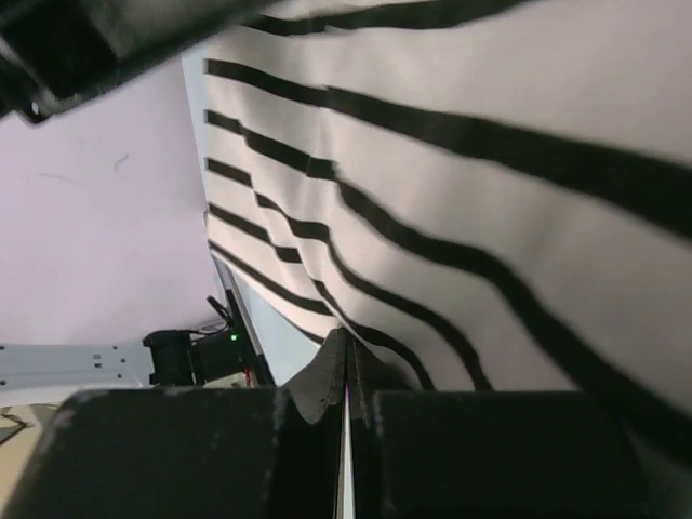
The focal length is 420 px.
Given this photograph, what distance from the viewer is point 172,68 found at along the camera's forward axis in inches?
24.76

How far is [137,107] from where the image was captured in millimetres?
643

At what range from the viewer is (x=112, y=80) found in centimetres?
13.0

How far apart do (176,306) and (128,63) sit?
860 mm

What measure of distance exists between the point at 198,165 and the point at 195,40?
2.171 feet

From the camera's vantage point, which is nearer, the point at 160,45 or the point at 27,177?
the point at 160,45

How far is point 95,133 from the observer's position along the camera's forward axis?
641 mm

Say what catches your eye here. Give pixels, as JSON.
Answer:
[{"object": "striped cloth", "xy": [465, 184]}]

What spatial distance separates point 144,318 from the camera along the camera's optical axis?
2.972 feet

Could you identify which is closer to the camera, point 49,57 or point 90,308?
point 49,57

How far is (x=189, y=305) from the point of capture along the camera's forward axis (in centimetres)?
93.5

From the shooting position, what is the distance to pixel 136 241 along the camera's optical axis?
0.784 metres

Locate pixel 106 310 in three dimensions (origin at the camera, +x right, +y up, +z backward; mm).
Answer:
(-475, -93, -846)

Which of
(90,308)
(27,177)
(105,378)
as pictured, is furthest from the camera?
(90,308)

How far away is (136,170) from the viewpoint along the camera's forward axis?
2.306 feet

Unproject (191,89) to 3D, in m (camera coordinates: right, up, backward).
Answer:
(-0.201, 0.225, -0.555)

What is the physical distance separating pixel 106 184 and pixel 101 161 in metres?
0.040

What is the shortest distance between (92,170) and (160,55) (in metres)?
0.647
